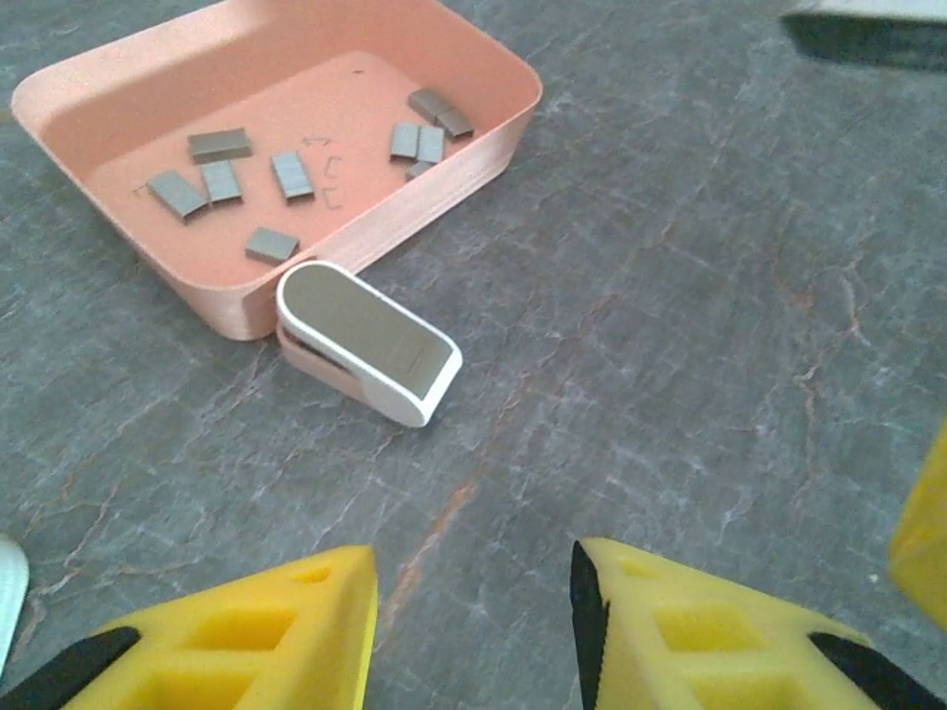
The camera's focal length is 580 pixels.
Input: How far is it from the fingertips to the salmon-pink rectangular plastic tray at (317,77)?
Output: It measures 0.286 metres.
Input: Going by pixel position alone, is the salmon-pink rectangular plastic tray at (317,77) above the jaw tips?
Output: Yes.
